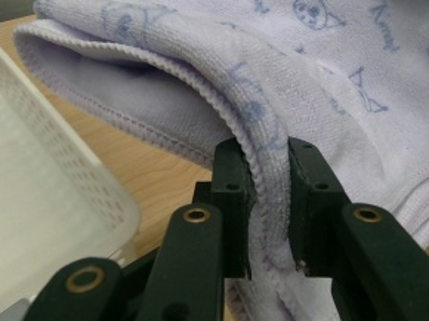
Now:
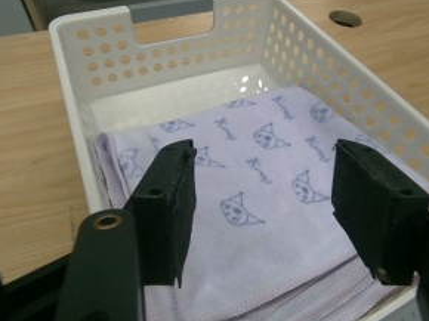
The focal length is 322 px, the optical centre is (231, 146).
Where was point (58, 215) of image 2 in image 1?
out of view
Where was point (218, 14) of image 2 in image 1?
out of view
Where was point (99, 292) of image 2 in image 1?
on the gripper
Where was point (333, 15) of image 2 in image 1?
hidden
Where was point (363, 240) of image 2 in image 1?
on the gripper
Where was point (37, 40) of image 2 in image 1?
out of view
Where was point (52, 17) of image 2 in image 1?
out of view
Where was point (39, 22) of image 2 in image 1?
out of view
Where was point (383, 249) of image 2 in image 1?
on the gripper
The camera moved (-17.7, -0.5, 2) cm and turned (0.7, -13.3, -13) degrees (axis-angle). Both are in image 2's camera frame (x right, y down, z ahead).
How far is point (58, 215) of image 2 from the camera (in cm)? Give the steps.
Same point in image 1: out of view, so can't triangulate
Depth by eye: about 23.4 cm
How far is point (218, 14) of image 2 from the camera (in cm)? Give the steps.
Same point in image 1: out of view, so can't triangulate
Depth by eye: about 31.1 cm
